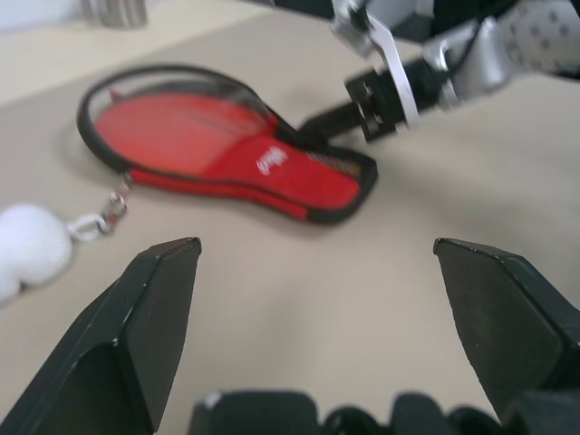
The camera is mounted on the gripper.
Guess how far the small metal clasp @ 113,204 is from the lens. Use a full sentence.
From where the picture was taken, the small metal clasp @ 113,204 is about 27 centimetres away.

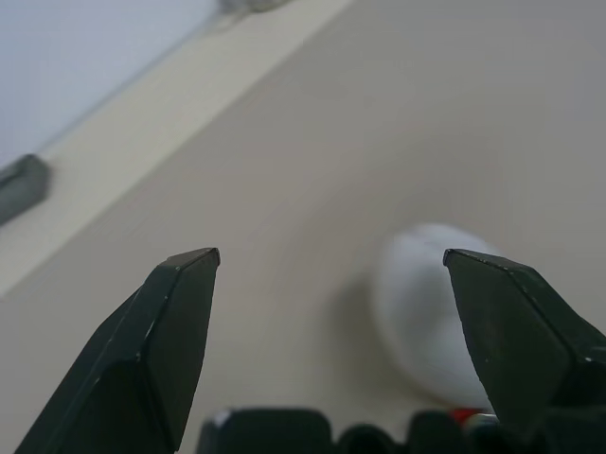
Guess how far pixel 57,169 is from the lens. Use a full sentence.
From where the picture was taken, pixel 57,169 is about 45 centimetres away.

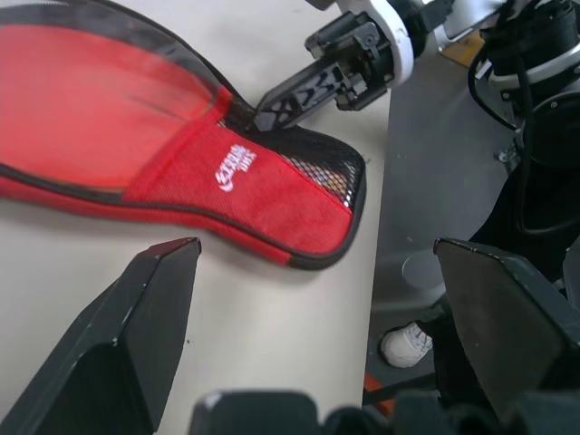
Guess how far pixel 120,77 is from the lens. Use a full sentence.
From where the picture was taken, pixel 120,77 is about 23 centimetres away.

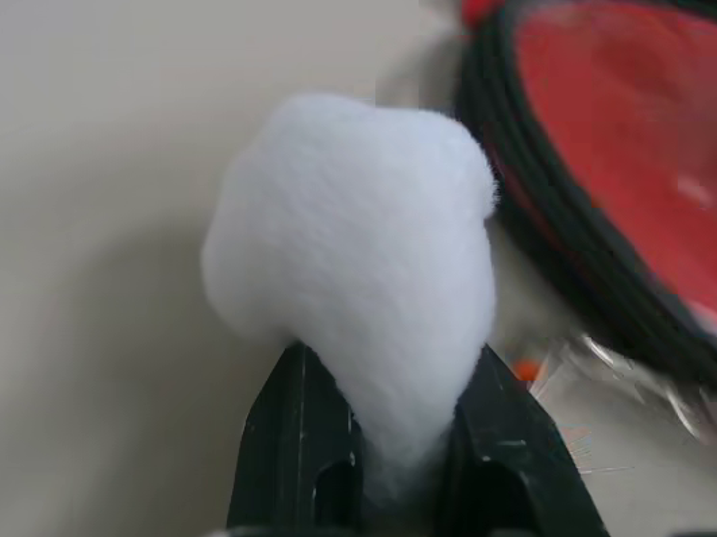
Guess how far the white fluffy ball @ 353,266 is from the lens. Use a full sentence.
From where the picture was taken, the white fluffy ball @ 353,266 is about 6 centimetres away.

